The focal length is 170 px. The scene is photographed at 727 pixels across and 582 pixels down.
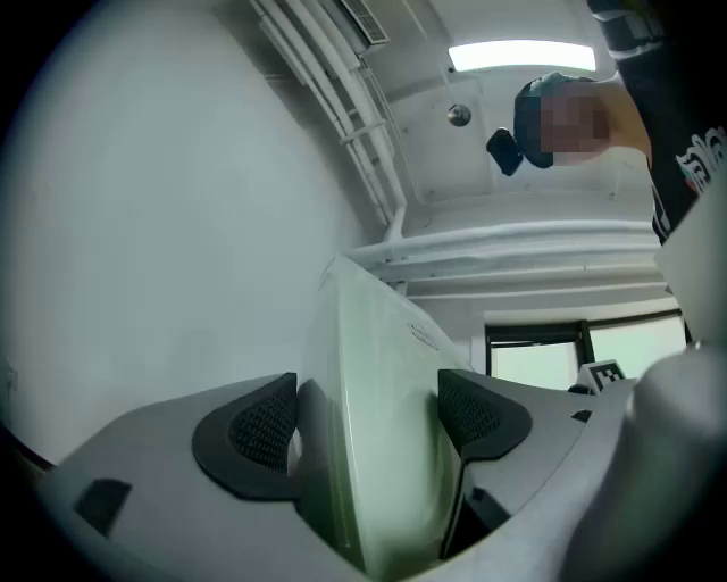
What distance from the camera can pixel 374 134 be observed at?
3.754 feet

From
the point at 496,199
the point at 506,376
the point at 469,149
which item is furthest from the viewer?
the point at 496,199

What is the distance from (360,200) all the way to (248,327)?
5.737ft

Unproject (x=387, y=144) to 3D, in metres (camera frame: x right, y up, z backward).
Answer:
(0.201, 1.376, -1.324)

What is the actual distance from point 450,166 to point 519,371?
2133mm

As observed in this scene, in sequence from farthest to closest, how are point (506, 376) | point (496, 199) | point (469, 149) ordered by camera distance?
point (496, 199), point (469, 149), point (506, 376)

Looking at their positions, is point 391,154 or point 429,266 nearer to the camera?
point 429,266

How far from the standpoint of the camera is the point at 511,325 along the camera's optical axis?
1.218 metres

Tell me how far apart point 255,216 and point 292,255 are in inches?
13.96

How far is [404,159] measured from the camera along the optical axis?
4.970 ft

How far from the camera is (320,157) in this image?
1346 millimetres

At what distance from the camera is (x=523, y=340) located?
1.135 m

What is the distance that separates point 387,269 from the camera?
1.386 metres

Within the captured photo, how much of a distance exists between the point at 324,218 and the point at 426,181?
4.414ft

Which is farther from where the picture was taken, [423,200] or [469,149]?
[423,200]

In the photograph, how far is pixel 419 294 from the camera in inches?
59.61

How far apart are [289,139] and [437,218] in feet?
5.348

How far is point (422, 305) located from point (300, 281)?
3.355ft

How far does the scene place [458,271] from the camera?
112.7cm

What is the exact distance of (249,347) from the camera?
857 millimetres

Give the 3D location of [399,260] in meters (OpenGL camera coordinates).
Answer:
(0.268, 0.249, -1.379)

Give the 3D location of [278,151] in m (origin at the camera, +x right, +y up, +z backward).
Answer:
(-0.649, 1.035, -0.986)
